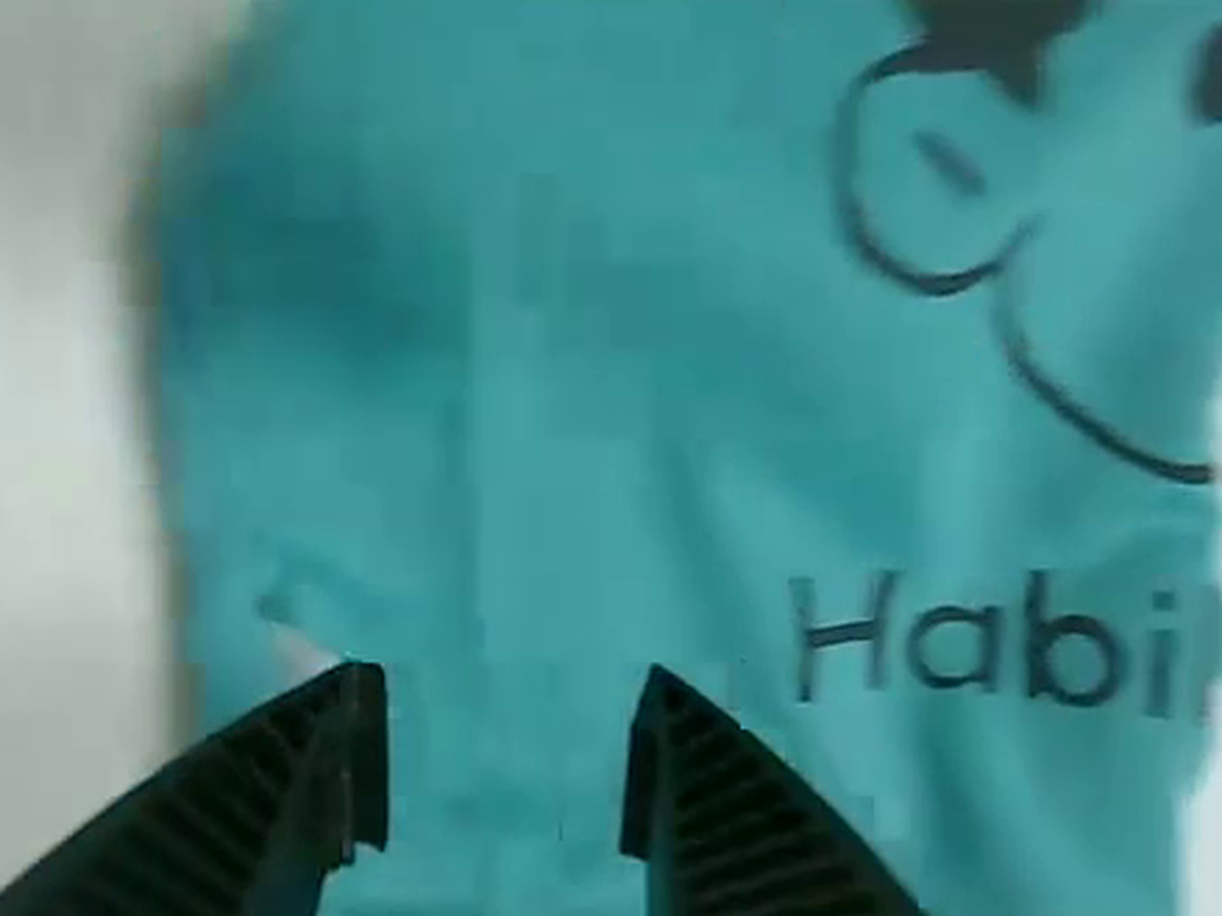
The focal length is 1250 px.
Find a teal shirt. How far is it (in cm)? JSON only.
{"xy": [652, 363], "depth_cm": 15.6}
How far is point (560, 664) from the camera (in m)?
0.18
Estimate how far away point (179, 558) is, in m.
0.19
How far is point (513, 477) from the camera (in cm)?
16.5
